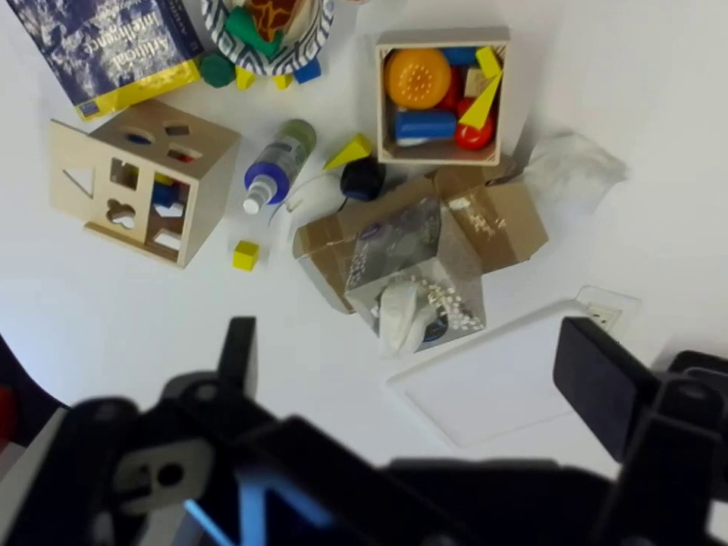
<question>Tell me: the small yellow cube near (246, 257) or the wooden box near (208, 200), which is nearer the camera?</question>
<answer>Going with the wooden box.</answer>
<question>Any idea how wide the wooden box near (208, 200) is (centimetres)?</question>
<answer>Somewhere near 23.6 centimetres.</answer>
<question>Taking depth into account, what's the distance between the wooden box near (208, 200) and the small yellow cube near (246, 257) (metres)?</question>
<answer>Around 0.151 metres.</answer>
